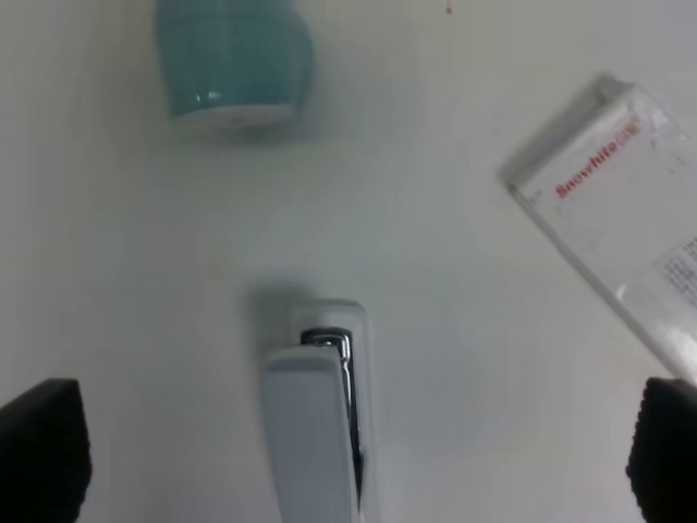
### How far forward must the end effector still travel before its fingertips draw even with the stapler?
16.3cm

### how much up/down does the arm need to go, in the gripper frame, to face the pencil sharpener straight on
up by 4.4cm

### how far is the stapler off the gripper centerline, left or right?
left by 1.3cm

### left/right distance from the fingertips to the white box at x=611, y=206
right by 12.9cm

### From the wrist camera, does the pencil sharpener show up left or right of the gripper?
left

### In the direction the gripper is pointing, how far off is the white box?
20.4cm

